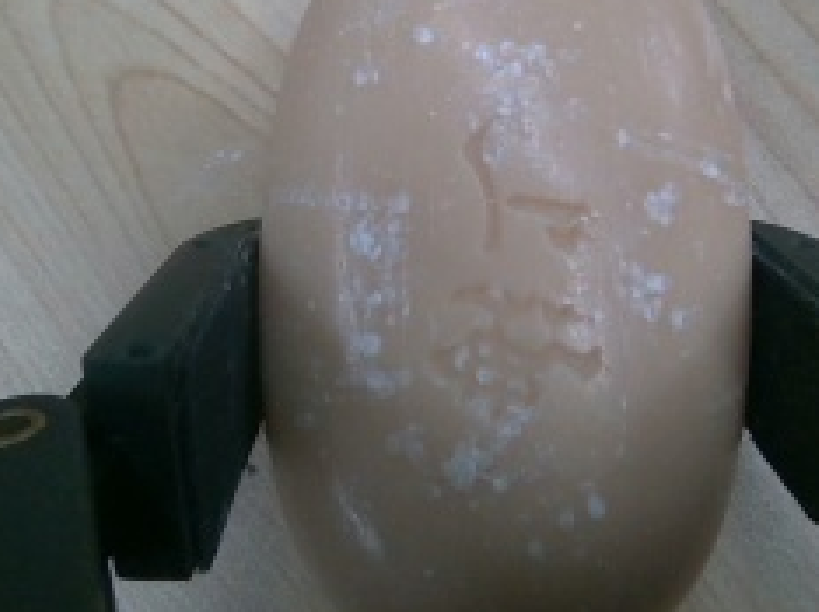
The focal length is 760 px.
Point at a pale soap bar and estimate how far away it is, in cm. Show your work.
Pixel: (505, 246)
Endpoints: (264, 276), (747, 276)
Apparent size = 747 - 264 = 483 px
Physical size ≈ 4.8 cm
Depth = focal length · physical size / apparent size = 760 · 4.8 / 483 = 7.6 cm
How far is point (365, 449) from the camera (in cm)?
7.0
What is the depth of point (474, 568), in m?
0.069
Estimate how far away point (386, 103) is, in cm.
7.2
